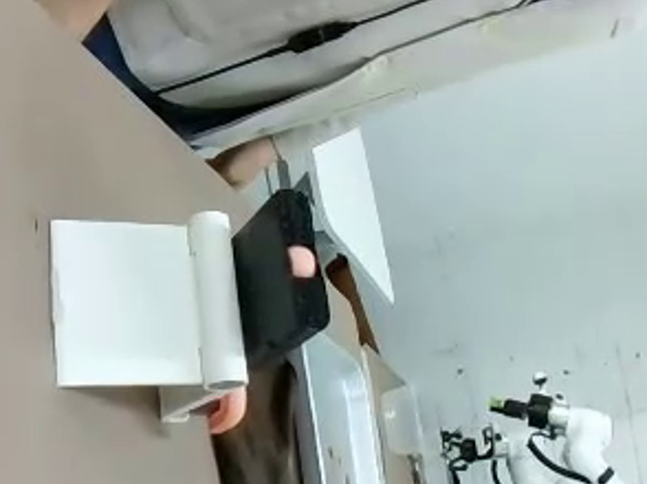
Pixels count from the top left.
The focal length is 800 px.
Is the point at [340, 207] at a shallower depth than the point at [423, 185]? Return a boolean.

True

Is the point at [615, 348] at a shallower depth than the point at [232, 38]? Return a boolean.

False

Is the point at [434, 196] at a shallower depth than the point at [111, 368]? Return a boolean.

False

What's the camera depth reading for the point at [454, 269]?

14.7 ft.

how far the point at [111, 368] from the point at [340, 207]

3.4 ft.

